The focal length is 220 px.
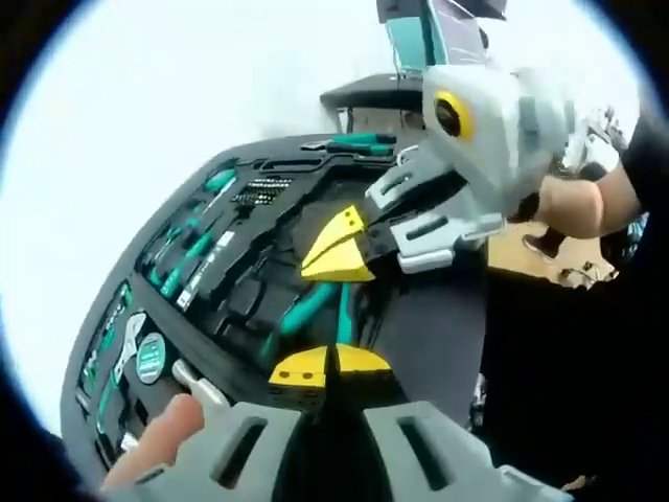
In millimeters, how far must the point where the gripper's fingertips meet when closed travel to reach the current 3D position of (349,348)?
23

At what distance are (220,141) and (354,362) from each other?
2.471 ft

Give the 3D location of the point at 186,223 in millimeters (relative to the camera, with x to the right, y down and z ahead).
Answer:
(-228, -41, 275)

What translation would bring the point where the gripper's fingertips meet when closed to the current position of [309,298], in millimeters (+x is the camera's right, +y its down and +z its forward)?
(-18, -16, 32)

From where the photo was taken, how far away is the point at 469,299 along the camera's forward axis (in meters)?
0.162

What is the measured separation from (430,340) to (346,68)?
1.608 m

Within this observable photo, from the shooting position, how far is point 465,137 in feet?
0.271

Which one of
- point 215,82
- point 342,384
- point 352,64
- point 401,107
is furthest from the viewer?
point 352,64

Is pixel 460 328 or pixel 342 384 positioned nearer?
pixel 342 384

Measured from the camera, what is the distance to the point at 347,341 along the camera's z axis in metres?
0.130

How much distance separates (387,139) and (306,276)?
273mm

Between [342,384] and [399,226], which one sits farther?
[399,226]

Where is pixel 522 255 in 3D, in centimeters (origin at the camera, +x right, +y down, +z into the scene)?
(104.2, 3.0, 93.6)

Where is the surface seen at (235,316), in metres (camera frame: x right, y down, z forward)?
(-0.090, 0.058, 0.174)

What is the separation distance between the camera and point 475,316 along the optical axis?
15.2 cm

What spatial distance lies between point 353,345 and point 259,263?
12.8 cm

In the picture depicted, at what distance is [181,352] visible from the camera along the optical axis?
13.5cm

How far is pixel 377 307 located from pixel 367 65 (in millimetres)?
1963

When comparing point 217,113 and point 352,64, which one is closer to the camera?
point 217,113

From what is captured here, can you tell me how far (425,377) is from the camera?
0.132 metres

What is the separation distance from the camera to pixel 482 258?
0.602 ft

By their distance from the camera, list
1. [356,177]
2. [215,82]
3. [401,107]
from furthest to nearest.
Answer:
[401,107] > [215,82] > [356,177]

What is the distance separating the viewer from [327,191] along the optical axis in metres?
0.268

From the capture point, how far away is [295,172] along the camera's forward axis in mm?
292

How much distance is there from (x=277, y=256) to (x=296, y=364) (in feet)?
0.444

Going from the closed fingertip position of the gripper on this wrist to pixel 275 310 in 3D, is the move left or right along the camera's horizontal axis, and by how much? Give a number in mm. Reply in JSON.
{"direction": "left", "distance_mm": 45}

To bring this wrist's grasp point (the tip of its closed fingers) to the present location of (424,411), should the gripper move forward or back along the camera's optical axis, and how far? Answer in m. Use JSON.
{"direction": "back", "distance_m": 0.072}
